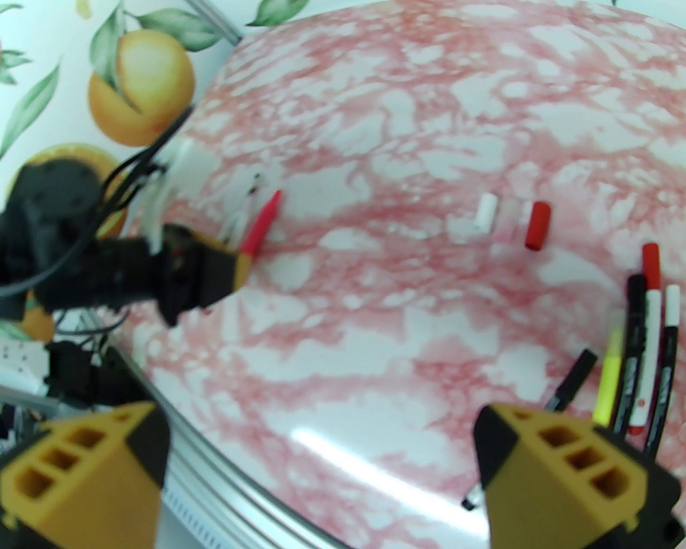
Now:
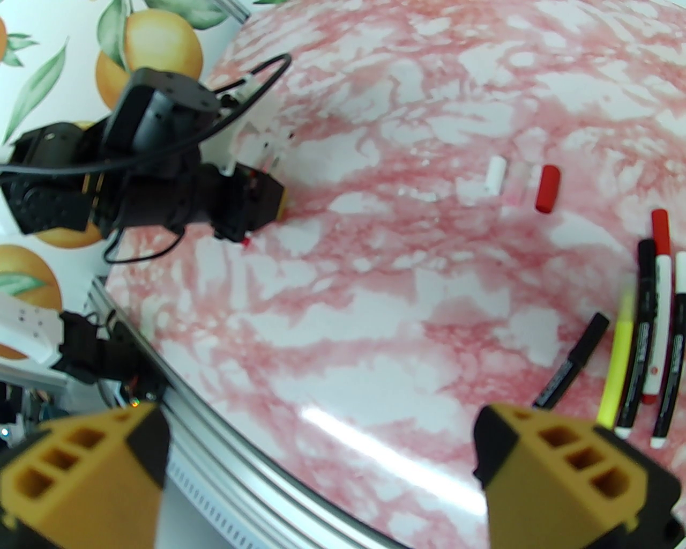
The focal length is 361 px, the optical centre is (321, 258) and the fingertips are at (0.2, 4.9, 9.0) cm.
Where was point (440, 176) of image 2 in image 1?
[430, 212]
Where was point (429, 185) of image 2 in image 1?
[420, 222]
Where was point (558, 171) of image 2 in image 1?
[549, 207]
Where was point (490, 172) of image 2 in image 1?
[480, 209]
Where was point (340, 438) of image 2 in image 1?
[331, 469]
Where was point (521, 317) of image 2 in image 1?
[509, 355]
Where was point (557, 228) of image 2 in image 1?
[547, 265]
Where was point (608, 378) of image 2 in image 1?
[595, 411]
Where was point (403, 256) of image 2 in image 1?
[393, 294]
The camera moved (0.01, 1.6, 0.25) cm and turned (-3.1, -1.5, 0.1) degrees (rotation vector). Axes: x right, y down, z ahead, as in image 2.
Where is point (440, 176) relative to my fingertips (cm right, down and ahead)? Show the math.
Same point in image 1: (430, 212)
Lens distortion: too large to triangulate
Depth ≈ 30.3 cm
Right of the camera ≈ 10.6 cm
Down from the camera ≈ -7.4 cm
Offset = (right, down, depth) - fingertips = (10.6, -7.4, 30.3) - (0.2, 4.9, 9.0) = (10.4, -12.3, 21.3) cm
Between the fingers? no
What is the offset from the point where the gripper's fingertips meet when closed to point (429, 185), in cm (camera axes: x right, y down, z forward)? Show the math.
Same point in image 1: (420, 222)
Lens distortion: small, but the point shifts too little to triangulate reliably
Depth ≈ 30.6 cm
Right of the camera ≈ 9.6 cm
Down from the camera ≈ -6.5 cm
Offset = (right, down, depth) - fingertips = (9.6, -6.5, 30.6) - (0.2, 4.9, 9.0) = (9.4, -11.4, 21.6) cm
Between the fingers? no
